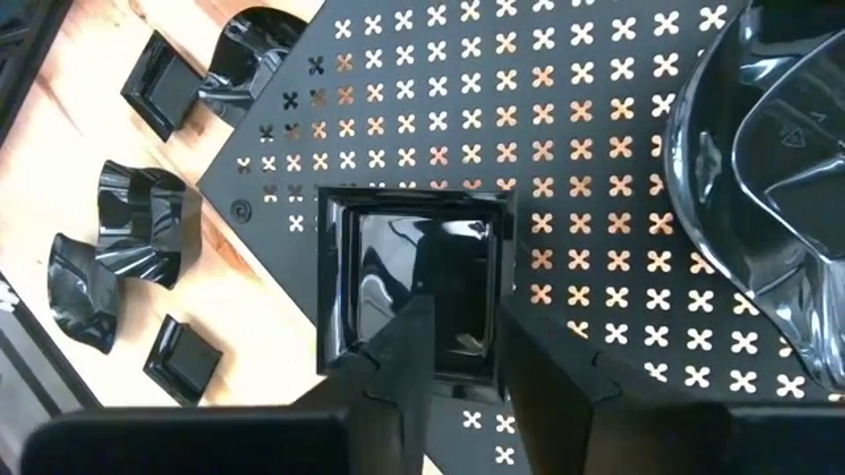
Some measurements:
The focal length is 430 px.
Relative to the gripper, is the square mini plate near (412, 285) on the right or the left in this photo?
Left
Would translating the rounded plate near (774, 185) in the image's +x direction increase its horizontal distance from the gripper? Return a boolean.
True
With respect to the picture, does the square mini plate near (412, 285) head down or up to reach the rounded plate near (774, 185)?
Up
